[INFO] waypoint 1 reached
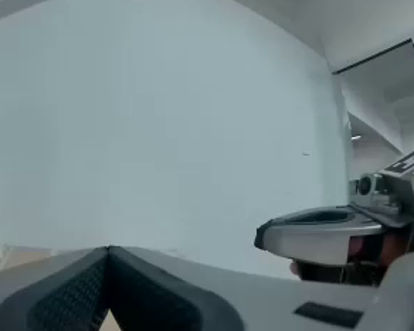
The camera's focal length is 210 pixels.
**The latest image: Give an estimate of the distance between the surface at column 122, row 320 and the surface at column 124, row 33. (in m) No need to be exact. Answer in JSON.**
{"result_m": 1.12}

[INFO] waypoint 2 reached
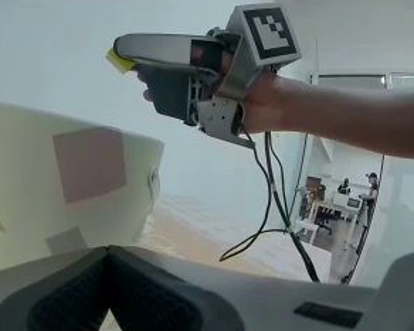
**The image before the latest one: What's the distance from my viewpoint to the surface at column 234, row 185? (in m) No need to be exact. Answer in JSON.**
{"result_m": 1.21}

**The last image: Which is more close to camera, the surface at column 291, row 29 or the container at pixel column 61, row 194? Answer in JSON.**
{"result": "container at pixel column 61, row 194"}

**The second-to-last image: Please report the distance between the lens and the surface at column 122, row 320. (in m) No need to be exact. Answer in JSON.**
{"result_m": 0.09}

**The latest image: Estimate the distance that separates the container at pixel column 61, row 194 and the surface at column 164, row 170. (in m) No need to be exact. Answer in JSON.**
{"result_m": 0.77}

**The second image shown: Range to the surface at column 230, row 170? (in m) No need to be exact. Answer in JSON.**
{"result_m": 1.34}

